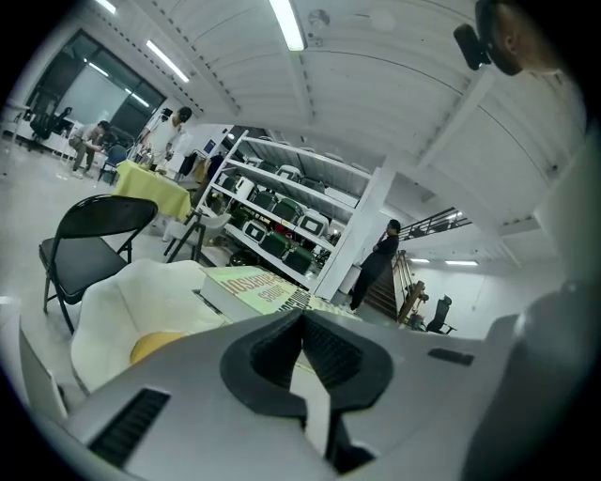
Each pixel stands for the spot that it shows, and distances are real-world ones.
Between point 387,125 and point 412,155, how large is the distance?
0.630m

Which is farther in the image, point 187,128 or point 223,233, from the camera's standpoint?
point 187,128

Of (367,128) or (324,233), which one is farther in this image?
(367,128)

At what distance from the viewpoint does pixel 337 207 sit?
148.4 cm

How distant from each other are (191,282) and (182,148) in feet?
16.023

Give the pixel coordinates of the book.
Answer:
[250,287]

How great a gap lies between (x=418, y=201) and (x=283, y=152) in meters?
6.673

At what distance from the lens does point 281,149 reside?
5.507 ft

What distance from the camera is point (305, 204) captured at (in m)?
2.076

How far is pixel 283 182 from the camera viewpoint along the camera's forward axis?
5.105ft

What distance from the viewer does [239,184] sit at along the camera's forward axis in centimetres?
166.3

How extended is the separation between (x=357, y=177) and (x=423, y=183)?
137.5cm

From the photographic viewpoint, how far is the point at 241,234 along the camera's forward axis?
1.650m

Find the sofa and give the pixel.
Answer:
[150,301]

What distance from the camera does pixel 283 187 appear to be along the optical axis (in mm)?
1810

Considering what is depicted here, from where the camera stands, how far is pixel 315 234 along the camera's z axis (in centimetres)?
147.8

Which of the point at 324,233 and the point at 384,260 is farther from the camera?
the point at 384,260

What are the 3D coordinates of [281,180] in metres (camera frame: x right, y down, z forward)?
(-0.213, -0.697, 1.536)

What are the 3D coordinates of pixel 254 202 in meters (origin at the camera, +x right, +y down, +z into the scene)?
(-0.595, -0.514, 1.760)
